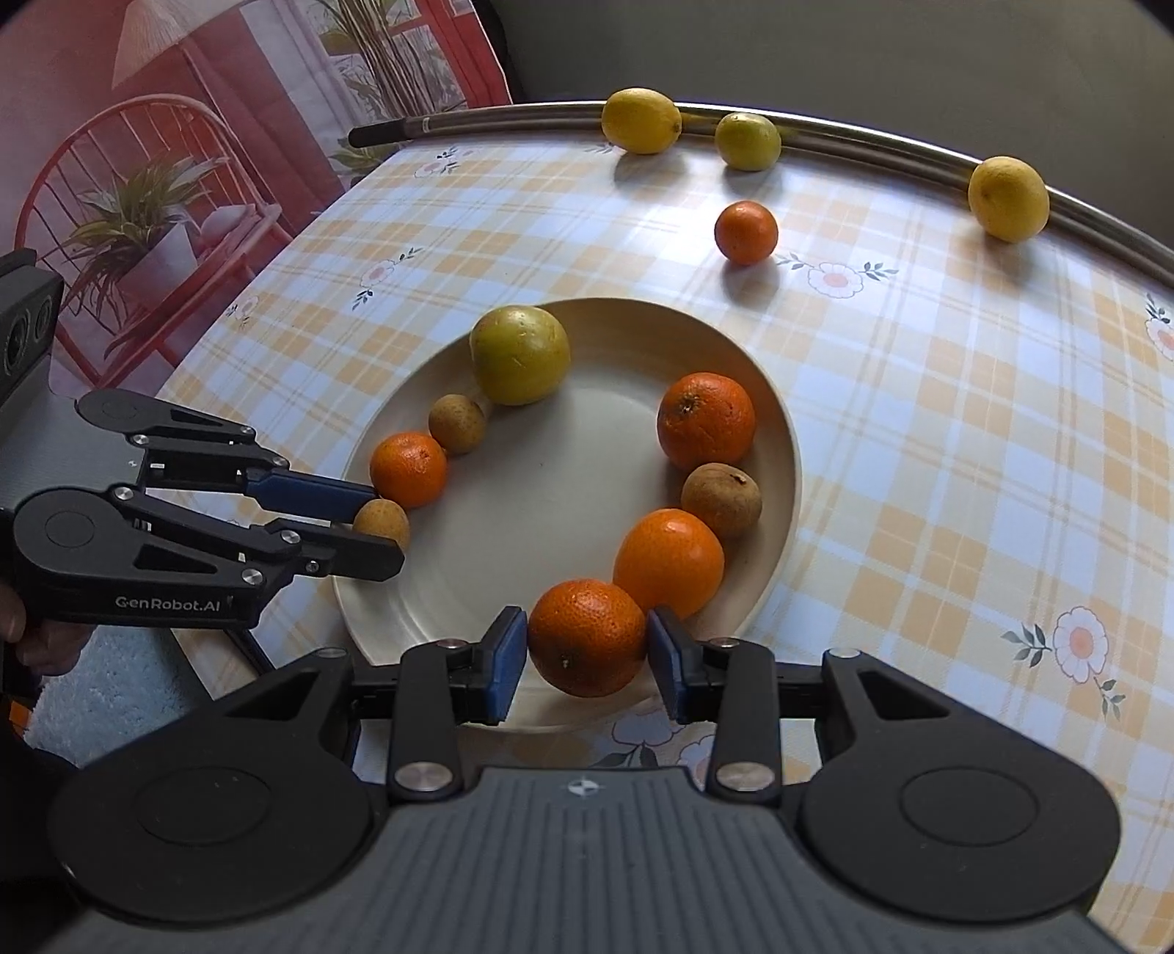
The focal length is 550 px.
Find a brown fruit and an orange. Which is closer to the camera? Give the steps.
Brown fruit: at (719, 494), depth ≈ 18.5 cm
Orange: at (585, 637), depth ≈ 12.9 cm
Depths: 12.9 < 18.5
Answer: orange
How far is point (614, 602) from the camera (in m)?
0.134
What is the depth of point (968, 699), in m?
0.148
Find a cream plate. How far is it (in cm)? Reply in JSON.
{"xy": [540, 508], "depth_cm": 23.1}
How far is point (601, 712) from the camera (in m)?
0.151
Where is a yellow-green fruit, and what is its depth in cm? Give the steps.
Location: (519, 346)
Edges: (512, 305), (529, 402)
Span in the image = √((529 − 512)² + (402 − 305)²) = 98 px
True span ≈ 4.5 cm
Depth = focal length × true span / span in the image = 550 × 4.5 / 98 = 25.3 cm
